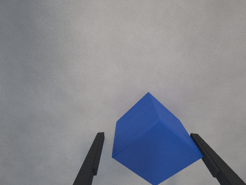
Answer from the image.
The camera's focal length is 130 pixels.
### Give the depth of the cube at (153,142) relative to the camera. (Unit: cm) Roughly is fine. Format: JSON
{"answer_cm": 8}

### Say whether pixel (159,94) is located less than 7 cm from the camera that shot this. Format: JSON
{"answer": false}

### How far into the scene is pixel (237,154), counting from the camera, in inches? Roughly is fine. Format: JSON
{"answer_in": 6}

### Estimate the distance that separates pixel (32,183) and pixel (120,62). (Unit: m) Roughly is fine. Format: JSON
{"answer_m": 0.20}

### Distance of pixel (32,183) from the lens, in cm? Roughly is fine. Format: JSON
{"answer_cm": 18}

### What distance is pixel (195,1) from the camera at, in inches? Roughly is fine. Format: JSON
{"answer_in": 4}

